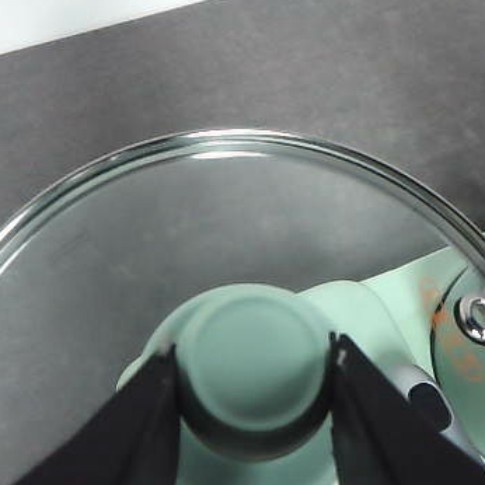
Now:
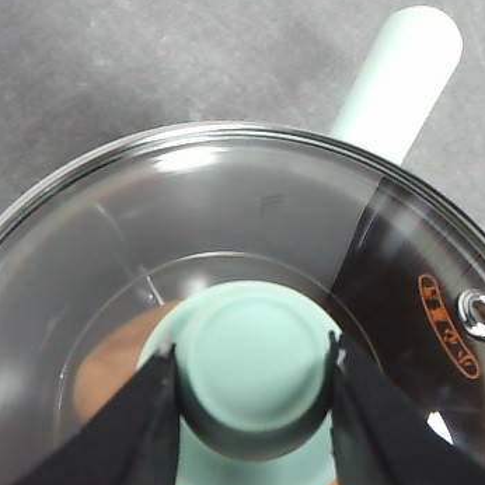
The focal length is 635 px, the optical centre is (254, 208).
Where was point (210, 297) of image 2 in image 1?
moved
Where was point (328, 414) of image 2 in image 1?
moved
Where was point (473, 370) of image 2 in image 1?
moved
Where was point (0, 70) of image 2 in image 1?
[406, 124]
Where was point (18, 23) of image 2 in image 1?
[421, 97]
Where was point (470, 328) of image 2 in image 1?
moved
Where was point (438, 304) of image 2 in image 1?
moved
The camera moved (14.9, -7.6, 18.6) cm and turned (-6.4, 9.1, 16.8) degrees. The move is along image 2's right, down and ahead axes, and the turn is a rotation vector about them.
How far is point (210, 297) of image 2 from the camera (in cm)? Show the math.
In image 1: it moved, so can't triangulate
Estimated depth ≈ 11.7 cm
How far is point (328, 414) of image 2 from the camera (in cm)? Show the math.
In image 1: it moved, so can't triangulate
Estimated depth ≈ 11.6 cm
